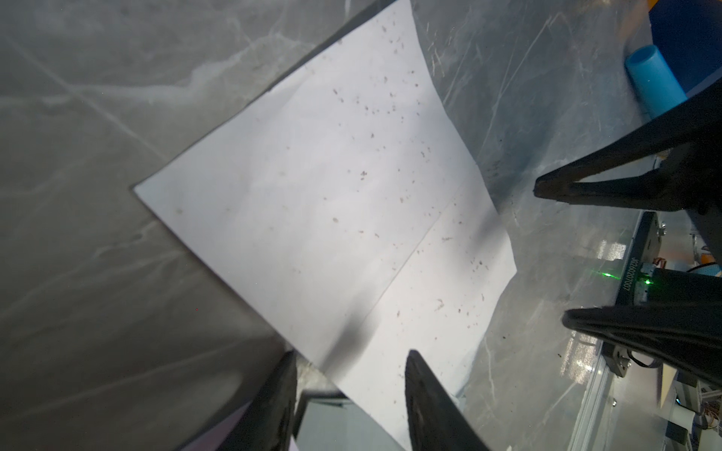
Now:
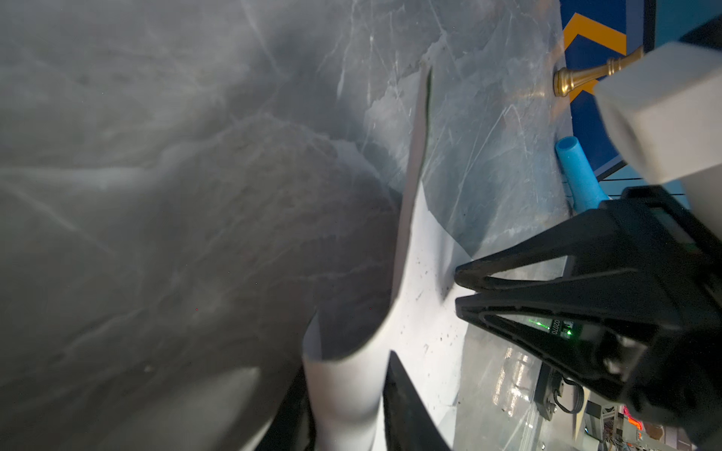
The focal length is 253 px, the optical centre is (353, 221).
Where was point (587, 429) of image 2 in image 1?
[679, 400]
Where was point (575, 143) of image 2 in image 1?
[654, 53]
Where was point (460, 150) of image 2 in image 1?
[491, 67]
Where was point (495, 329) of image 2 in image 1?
moved
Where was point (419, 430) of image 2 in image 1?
on the gripper
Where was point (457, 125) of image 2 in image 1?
[486, 39]
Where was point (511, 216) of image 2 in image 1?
[563, 145]
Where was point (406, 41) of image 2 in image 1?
out of view
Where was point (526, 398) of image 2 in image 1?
[590, 349]
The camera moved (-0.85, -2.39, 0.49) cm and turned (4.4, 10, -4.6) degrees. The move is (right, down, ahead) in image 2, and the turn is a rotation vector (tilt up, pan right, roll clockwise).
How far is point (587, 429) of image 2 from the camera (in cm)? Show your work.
Same point in image 1: (679, 400)
Lens distortion: small, but non-square pixels can throw off triangulation
Depth by eye ≈ 64.5 cm
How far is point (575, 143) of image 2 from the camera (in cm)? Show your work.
Same point in image 1: (654, 53)
Lens distortion: small, but non-square pixels can throw off triangulation
Depth by eye ≈ 30.1 cm
